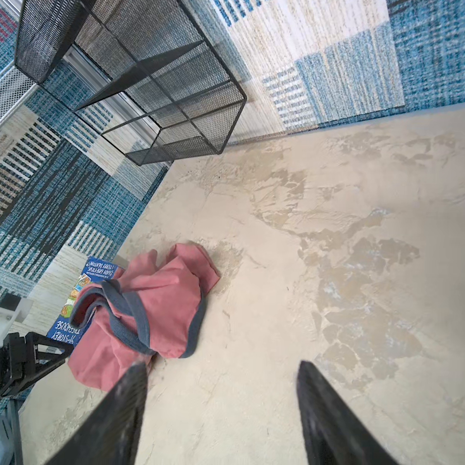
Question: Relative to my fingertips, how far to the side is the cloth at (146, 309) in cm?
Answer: 9.6 centimetres left.

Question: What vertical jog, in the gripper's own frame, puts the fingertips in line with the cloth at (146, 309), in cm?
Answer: 15.8 centimetres down.

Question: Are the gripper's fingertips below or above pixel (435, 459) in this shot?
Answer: Above.

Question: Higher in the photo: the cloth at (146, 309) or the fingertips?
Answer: The cloth at (146, 309).

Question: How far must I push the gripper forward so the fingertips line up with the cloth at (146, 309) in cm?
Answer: 20.6 centimetres.

